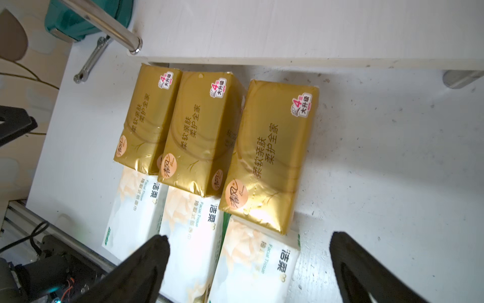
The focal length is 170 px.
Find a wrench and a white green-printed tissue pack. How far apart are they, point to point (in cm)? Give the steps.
Wrench: at (103, 41), depth ≈ 41.3 cm
White green-printed tissue pack: at (256, 265), depth ≈ 19.6 cm
Gap across the image ≈ 51.6 cm
Depth gap = 41.3 − 19.6 = 21.7 cm
Distance = √(gap across the image² + depth gap²) = √(51.6² + 21.7²) = 56.0 cm
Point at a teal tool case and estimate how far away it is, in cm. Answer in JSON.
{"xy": [66, 24], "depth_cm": 41.0}
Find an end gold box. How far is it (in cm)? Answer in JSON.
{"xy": [140, 148], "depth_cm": 24.8}
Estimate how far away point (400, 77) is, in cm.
22.1
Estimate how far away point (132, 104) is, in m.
0.263
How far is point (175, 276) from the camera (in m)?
0.225
